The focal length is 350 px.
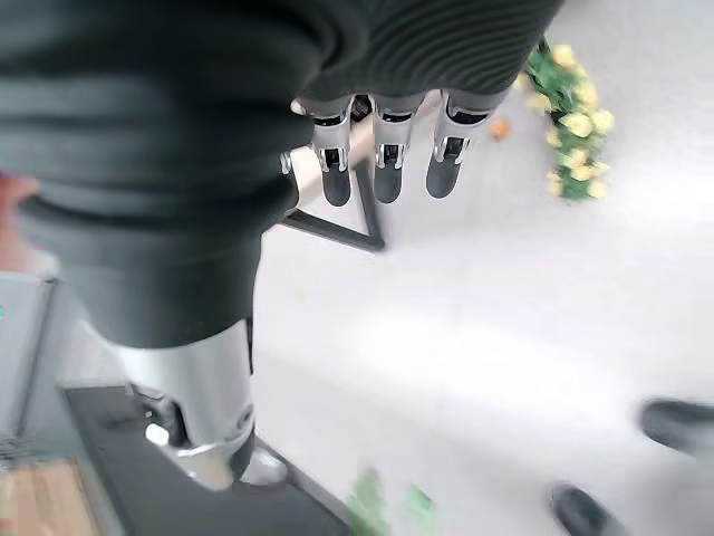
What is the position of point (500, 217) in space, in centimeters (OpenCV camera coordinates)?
(38.8, -16.4, 85.6)

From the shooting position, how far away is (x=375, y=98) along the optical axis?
5.57 inches

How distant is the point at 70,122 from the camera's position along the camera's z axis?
4.6 centimetres

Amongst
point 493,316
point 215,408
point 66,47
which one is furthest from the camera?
point 493,316

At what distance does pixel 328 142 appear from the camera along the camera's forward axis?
0.559 feet

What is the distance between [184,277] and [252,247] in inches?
0.54

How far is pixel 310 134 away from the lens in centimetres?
7.6

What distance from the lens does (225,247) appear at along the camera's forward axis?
0.210ft

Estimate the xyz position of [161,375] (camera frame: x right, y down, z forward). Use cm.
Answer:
(-4.2, 2.1, 8.4)

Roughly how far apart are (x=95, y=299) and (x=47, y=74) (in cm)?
4.0

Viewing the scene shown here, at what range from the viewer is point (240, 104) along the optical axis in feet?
0.171

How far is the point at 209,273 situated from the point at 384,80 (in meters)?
0.065

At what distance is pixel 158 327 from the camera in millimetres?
72

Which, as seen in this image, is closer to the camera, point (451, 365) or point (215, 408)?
point (215, 408)

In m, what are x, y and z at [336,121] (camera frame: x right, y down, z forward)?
(-0.002, -0.070, 0.150)

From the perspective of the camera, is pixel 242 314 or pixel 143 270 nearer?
pixel 143 270

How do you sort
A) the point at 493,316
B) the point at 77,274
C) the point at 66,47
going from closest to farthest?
the point at 66,47 < the point at 77,274 < the point at 493,316

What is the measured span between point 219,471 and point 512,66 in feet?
0.490

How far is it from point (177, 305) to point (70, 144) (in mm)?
31

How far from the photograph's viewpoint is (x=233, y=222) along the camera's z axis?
6.2 centimetres

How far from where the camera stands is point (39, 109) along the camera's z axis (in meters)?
0.045

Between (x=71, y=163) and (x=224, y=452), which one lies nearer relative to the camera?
(x=71, y=163)

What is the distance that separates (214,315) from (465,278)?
913 mm
